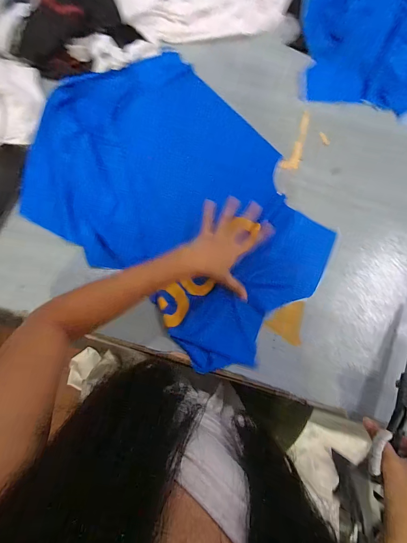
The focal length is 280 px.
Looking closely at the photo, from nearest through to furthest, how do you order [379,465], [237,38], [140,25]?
[379,465] < [140,25] < [237,38]

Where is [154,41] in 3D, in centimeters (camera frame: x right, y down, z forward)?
(-10.5, -49.4, 60.5)

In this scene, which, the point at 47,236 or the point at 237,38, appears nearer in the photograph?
the point at 47,236

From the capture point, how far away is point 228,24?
0.632m

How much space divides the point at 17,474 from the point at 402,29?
0.897 meters

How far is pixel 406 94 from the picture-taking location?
2.019 ft

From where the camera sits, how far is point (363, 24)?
579 millimetres

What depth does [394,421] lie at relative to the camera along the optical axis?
1.208 ft

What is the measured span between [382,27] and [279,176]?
37.9 cm

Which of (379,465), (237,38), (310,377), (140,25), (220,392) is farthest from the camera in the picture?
(237,38)

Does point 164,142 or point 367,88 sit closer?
point 164,142

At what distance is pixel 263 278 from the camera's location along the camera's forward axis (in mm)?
470

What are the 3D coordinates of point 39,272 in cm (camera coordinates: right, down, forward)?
(-27.3, 0.2, 46.8)

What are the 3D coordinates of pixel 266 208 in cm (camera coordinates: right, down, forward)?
(11.0, -11.0, 49.7)

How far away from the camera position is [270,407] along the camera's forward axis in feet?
2.033

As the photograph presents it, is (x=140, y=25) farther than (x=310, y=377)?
Yes

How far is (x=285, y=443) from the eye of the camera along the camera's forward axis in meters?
0.603

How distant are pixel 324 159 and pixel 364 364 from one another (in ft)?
1.257

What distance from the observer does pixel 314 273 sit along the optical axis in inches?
18.45

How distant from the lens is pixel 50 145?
1.677 ft

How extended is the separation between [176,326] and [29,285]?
0.831 feet

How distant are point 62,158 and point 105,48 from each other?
261 millimetres

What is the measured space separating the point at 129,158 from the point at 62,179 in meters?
0.125
